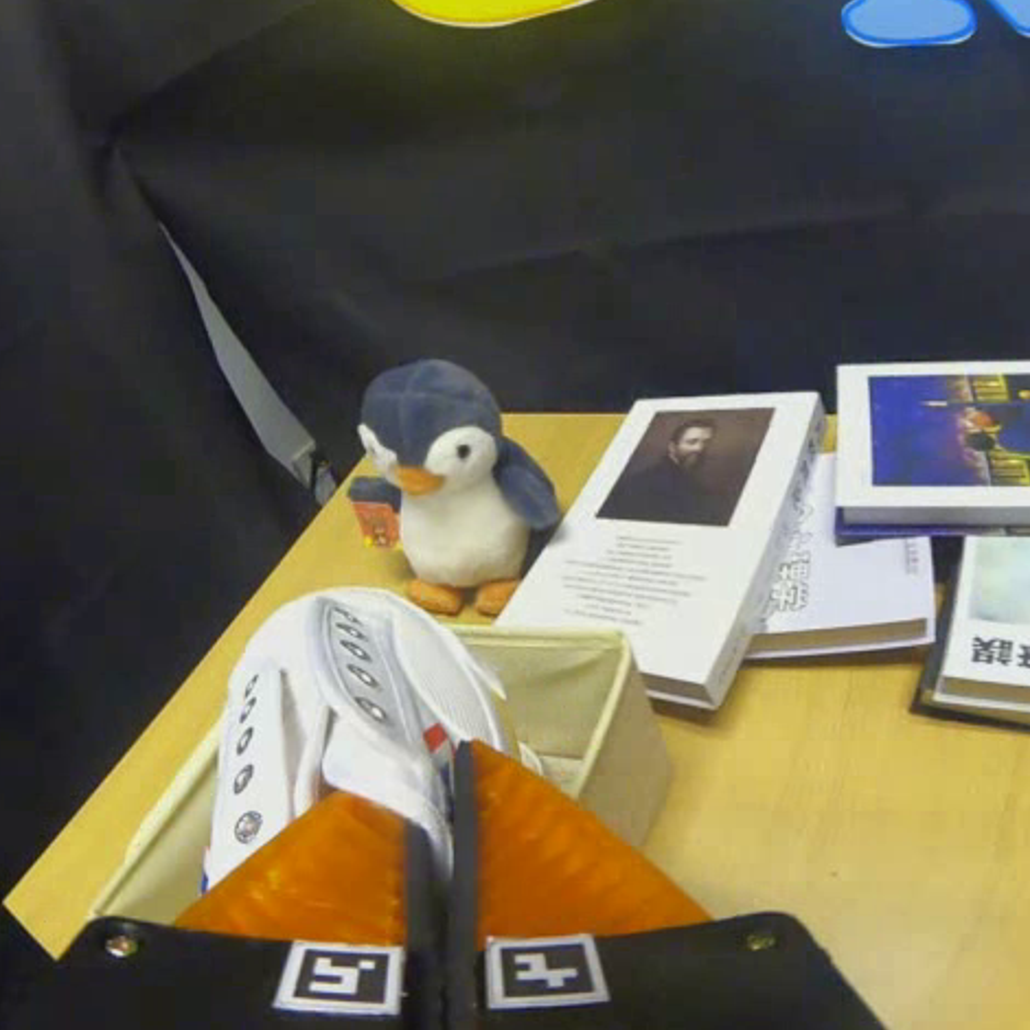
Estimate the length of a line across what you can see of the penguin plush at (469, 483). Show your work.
Actual span ≈ 10.9 cm
Edges: (397, 506), (535, 463)
Span in pixels = √((535 − 397)² + (506 − 463)²) = 145 px
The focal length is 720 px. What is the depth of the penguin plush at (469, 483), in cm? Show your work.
Depth = focal length × actual span / span in pixels = 720 × 10.9 / 145 = 54.1 cm
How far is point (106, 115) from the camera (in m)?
0.82
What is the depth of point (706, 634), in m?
0.38
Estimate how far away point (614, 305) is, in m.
0.72
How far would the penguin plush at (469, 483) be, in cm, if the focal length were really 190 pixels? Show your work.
Depth = focal length × actual span / span in pixels = 190 × 10.9 / 145 = 14.3 cm
